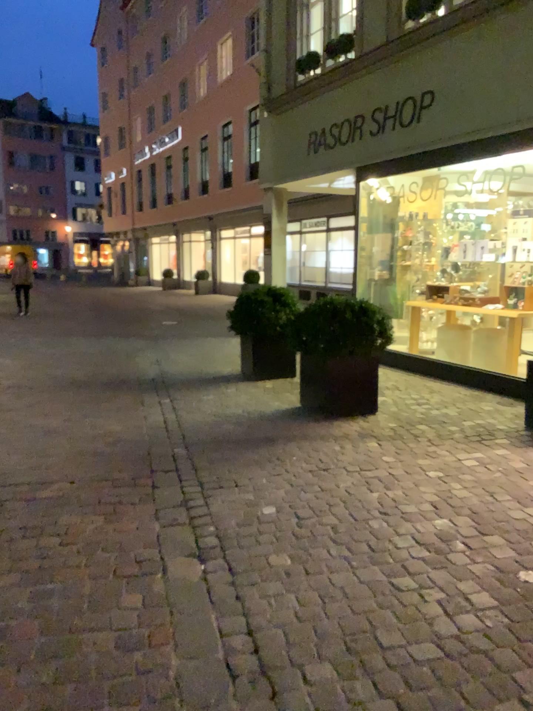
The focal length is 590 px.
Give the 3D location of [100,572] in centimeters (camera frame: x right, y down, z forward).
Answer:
(-67, 90, 238)

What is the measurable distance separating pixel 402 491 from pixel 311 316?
6.05 feet

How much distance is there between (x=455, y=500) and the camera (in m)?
3.08

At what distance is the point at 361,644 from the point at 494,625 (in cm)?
48

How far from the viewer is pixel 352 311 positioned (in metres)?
4.62

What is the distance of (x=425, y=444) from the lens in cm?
399

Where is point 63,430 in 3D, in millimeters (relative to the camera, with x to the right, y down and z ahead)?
(-1468, 603, 4305)

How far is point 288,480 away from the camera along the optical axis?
11.3 feet

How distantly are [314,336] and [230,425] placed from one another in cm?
96

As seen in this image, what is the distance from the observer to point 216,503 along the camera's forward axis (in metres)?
3.13

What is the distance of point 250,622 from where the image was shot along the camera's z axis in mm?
2094

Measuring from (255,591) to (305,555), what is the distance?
1.14 feet

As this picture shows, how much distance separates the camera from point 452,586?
2.29 m

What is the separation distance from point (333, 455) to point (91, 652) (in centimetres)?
221

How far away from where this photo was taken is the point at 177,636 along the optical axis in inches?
79.1

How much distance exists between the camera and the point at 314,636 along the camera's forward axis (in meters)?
2.01

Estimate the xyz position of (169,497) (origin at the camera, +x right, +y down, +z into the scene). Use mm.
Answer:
(-519, 807, 3191)

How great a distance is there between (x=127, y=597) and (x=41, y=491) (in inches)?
46.3
